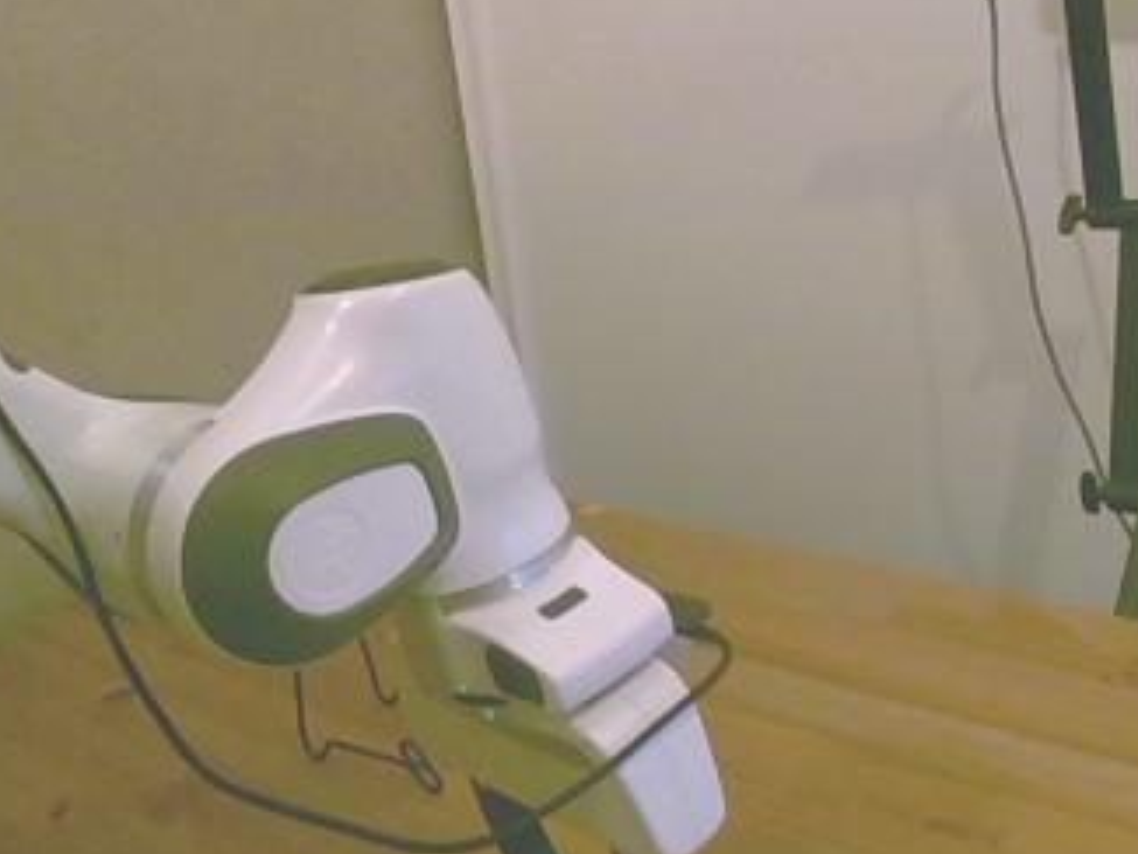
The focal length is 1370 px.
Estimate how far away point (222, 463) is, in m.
0.489
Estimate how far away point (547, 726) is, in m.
0.577
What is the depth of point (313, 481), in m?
0.487
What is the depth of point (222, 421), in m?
0.515
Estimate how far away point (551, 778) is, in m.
0.588
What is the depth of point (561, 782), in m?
0.581
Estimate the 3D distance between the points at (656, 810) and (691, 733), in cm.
3.2
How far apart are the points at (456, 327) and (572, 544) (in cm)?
11.1
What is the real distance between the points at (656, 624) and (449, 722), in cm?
15.3
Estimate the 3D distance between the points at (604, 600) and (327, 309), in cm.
16.1
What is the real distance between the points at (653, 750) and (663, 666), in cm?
3.4
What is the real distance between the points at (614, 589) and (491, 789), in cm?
16.1
